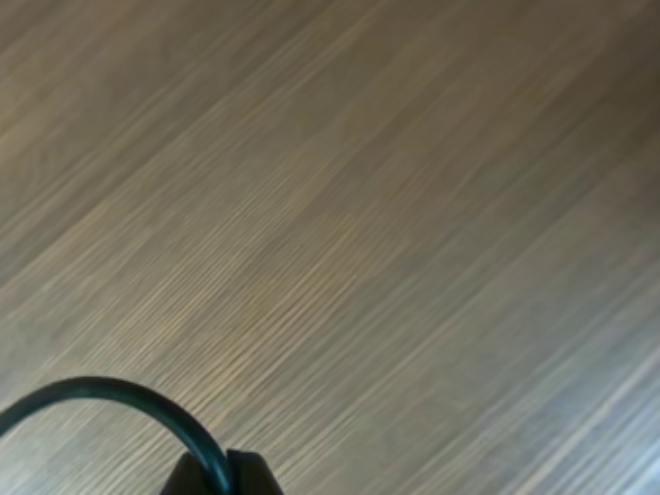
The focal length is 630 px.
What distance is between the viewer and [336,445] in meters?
0.321

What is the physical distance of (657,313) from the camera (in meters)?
0.340

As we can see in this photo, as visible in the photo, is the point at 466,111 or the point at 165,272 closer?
the point at 165,272

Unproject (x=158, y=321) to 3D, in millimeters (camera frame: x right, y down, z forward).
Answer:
(-93, 40, 329)

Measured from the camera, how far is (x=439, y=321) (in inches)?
13.19

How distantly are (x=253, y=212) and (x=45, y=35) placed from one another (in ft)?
0.558

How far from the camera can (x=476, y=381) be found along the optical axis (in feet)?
1.082

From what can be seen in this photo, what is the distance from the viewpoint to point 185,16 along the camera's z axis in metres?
0.364

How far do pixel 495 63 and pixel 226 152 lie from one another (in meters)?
0.156

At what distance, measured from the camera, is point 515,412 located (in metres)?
0.328

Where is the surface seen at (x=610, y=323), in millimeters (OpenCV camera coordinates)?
(137, 38, 338)

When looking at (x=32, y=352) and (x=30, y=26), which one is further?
(x=30, y=26)

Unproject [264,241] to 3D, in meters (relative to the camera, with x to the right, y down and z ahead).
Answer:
(-0.036, -0.003, 0.340)

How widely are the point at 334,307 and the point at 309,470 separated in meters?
0.083

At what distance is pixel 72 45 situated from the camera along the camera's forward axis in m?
0.358

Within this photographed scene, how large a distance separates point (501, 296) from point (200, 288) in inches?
6.12

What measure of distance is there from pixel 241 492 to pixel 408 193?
0.926 ft

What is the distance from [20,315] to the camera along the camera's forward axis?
32.6cm

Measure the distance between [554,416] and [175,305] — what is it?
19.8 centimetres

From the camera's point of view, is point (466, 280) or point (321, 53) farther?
point (321, 53)

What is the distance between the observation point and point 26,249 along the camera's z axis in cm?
33.3
